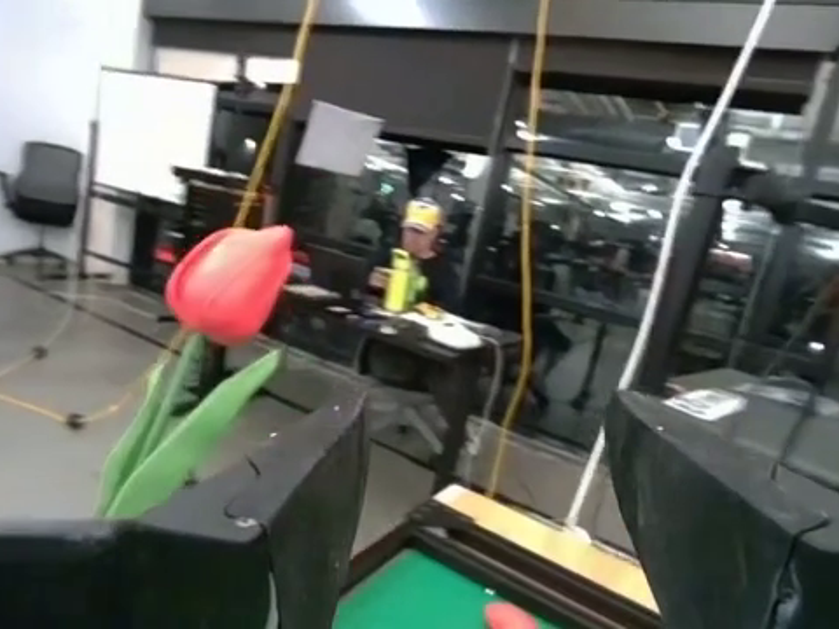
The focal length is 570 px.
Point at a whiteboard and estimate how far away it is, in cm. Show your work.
Position in the image: (151, 140)
Edges: (145, 194), (160, 75)
Span in pixels = sqrt((160 - 145)^2 + (194 - 75)^2) = 120 px
True span: about 75.3 cm
Depth = focal length * true span / span in pixels = 570 * 75.3 / 120 = 357.7 cm
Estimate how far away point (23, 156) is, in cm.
389.3
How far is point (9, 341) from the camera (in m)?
3.008
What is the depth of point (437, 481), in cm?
235.7
